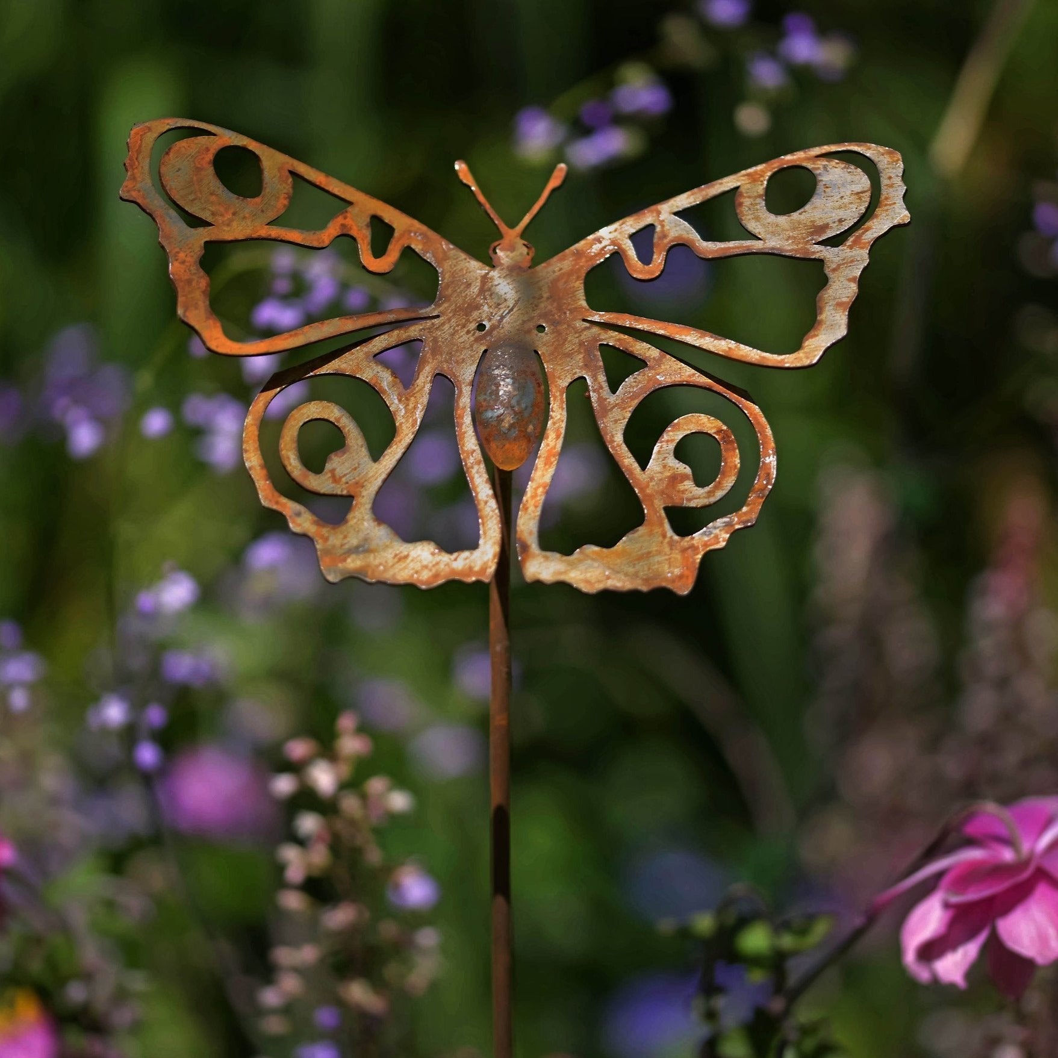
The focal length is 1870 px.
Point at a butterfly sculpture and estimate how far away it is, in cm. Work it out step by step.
Location: (508, 351)
Opposite edges: (180, 314), (815, 362)
Apparent span = √((815 − 180)² + (362 − 314)²) = 637 px
Real span ≈ 13.0 cm
Depth = focal length × real span / apparent span = 1870 × 13.0 / 637 = 38.2 cm
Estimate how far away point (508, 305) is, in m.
0.39
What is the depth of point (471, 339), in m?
0.38
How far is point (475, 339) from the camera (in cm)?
38.2
